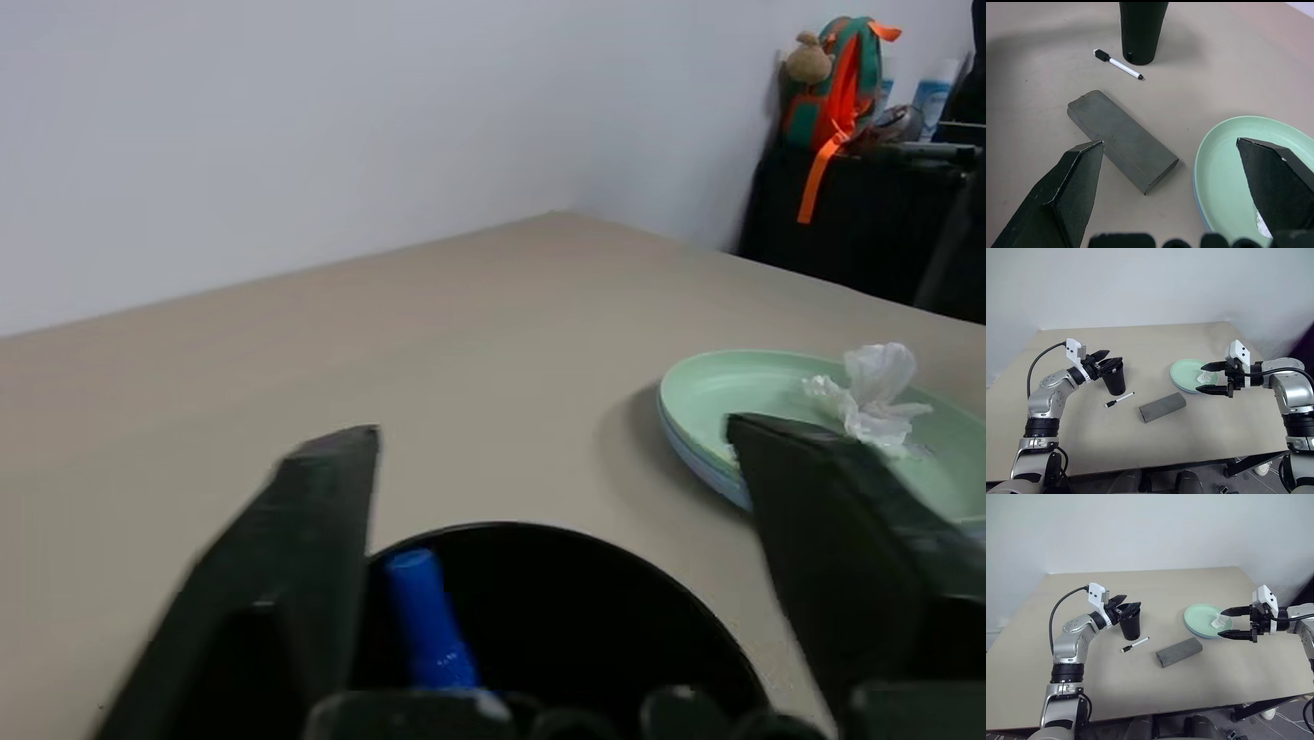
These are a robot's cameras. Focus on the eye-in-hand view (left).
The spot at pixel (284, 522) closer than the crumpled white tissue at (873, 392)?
Yep.
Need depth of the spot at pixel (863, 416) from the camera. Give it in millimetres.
364 millimetres.
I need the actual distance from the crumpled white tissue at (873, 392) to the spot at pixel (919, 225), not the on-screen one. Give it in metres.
0.881 metres.
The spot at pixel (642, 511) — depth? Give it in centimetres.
31.2 centimetres.
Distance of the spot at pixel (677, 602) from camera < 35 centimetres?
Yep.
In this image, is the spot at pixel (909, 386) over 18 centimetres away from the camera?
Yep.
